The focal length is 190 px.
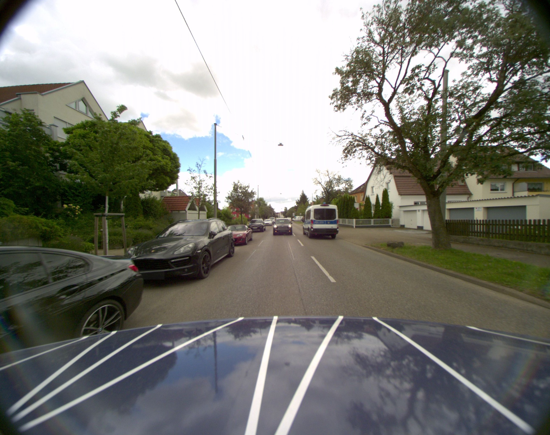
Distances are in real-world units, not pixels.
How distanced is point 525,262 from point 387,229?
1611 cm

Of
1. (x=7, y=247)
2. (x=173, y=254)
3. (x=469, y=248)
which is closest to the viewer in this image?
(x=173, y=254)

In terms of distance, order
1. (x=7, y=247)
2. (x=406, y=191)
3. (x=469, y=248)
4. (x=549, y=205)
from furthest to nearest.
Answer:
1. (x=406, y=191)
2. (x=549, y=205)
3. (x=469, y=248)
4. (x=7, y=247)

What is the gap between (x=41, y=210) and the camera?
10483 mm

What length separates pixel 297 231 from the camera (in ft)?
73.5

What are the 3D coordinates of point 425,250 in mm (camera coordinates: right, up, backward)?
(6227, -1279, -8047)

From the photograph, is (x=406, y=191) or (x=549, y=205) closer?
(x=549, y=205)

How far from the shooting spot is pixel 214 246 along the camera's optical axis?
242 inches

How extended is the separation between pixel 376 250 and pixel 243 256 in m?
6.27

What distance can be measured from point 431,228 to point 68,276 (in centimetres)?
1004

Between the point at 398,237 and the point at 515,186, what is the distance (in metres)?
25.2

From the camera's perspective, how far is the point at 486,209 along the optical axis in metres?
14.2

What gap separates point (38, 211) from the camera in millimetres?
10284

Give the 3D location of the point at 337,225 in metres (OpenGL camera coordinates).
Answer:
(4.02, -0.41, -12.65)

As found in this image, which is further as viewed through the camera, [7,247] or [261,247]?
[261,247]

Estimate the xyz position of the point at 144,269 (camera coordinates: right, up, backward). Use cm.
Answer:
(-302, -115, -444)

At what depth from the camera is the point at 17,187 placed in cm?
940

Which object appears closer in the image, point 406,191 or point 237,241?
point 237,241

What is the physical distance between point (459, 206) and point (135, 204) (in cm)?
2480

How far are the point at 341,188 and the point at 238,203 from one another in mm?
13506

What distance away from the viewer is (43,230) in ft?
22.2

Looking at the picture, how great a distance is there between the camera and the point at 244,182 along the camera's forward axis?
26.1m

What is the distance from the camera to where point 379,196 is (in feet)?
97.6
